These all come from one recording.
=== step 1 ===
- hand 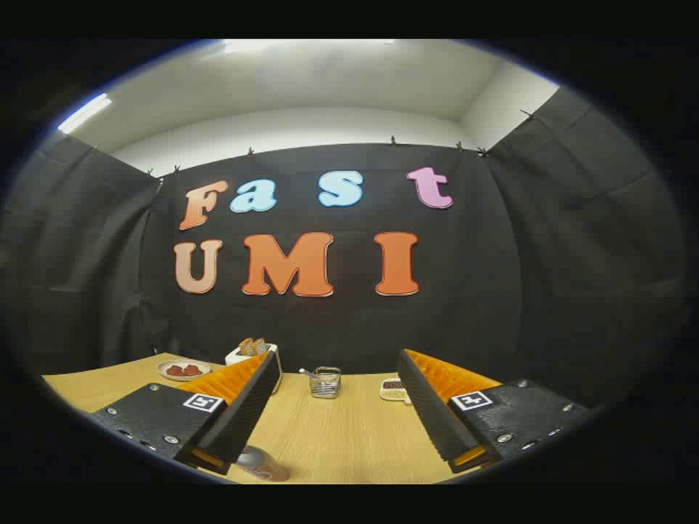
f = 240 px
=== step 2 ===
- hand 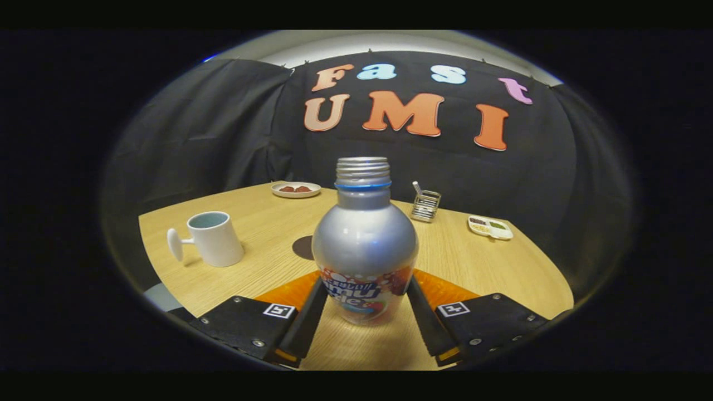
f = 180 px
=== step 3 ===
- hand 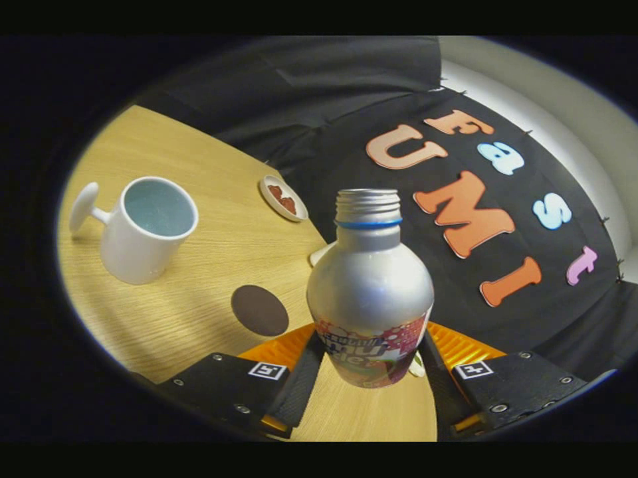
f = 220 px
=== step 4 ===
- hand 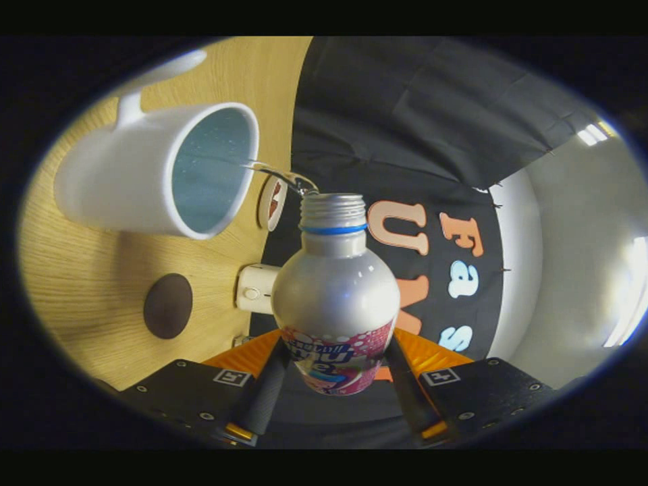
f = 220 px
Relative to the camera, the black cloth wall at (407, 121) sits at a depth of 69.9 centimetres.
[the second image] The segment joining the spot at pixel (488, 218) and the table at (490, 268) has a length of 41.3 centimetres.
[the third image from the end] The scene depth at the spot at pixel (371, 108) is 78.0 centimetres.
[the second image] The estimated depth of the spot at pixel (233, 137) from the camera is 74.2 centimetres.
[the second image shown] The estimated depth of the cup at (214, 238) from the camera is 19.8 centimetres.
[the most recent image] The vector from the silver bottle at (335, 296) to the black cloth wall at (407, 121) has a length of 89.7 centimetres.
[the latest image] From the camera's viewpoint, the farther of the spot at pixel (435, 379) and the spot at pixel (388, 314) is the spot at pixel (388, 314).
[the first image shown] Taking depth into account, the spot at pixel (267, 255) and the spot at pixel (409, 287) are 57.5 centimetres apart.
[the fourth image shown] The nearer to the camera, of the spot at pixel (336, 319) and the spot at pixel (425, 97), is the spot at pixel (336, 319).
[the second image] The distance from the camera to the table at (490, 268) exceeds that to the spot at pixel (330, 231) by 19.9 centimetres.
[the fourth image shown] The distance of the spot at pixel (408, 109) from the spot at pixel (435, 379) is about 90.1 centimetres.
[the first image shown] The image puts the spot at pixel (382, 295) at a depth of 87.4 centimetres.
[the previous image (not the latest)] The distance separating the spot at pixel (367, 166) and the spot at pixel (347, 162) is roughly 8.7 centimetres.
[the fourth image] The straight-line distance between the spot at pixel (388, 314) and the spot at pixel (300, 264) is 4.8 centimetres.
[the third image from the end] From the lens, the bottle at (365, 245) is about 8.9 centimetres away.
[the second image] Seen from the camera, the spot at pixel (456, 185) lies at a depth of 74.5 centimetres.
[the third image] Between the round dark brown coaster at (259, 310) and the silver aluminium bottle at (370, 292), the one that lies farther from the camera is the round dark brown coaster.
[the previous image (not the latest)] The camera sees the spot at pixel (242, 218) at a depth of 40.7 centimetres.
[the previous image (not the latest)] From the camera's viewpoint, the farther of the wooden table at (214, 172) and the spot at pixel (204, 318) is the wooden table at (214, 172).
